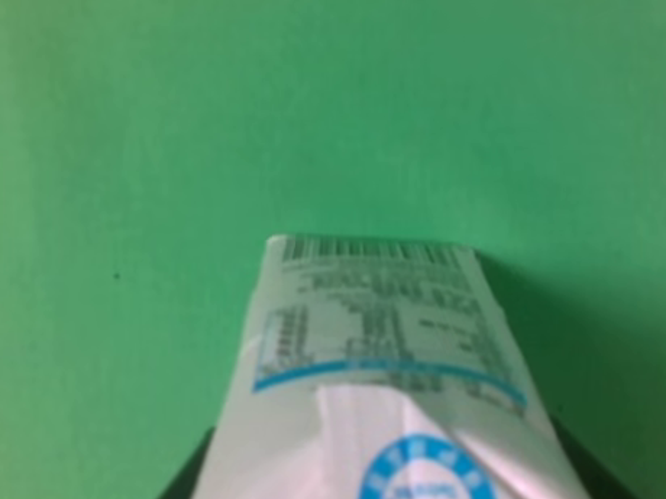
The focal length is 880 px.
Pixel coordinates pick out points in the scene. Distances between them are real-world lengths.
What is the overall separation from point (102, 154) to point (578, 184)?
0.094 metres

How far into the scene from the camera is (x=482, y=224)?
0.576ft

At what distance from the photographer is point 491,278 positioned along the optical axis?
0.583 ft

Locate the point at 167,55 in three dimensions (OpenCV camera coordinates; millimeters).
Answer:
(-31, -37, 168)

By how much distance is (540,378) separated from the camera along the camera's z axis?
0.600 feet

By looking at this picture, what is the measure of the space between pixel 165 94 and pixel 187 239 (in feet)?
0.094

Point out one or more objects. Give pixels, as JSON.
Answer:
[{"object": "carton", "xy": [385, 428]}]

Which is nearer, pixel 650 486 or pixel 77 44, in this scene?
pixel 77 44

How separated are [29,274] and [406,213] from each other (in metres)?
0.077

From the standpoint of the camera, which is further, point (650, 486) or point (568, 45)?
point (650, 486)

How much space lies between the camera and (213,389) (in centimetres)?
18.5

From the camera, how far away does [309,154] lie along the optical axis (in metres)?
0.173

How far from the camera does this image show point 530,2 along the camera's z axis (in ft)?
0.543

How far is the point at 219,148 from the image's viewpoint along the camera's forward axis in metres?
0.173

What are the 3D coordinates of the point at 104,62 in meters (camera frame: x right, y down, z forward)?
(-0.043, -0.036, 0.169)

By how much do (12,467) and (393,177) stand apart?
10.2 cm

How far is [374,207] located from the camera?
175 mm
